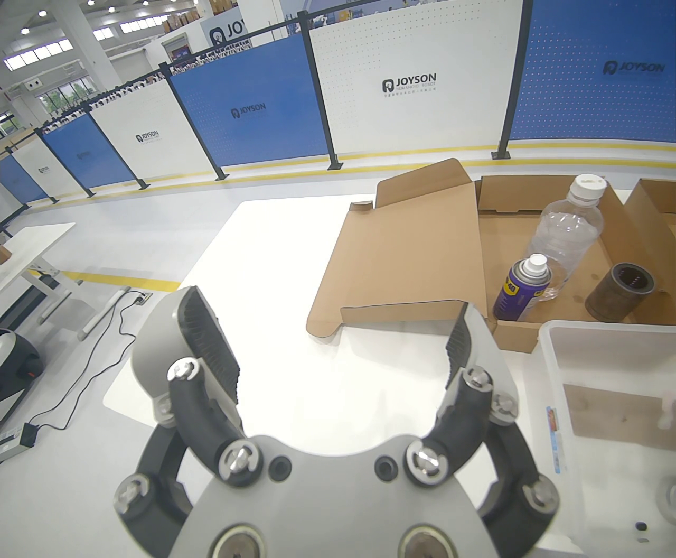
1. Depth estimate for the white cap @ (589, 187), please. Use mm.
237 mm
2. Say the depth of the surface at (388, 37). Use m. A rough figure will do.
1.68 m
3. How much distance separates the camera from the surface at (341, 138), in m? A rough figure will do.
2.35 m
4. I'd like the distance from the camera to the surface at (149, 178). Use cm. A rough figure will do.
347 cm
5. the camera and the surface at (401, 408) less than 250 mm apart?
no
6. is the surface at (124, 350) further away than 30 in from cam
yes
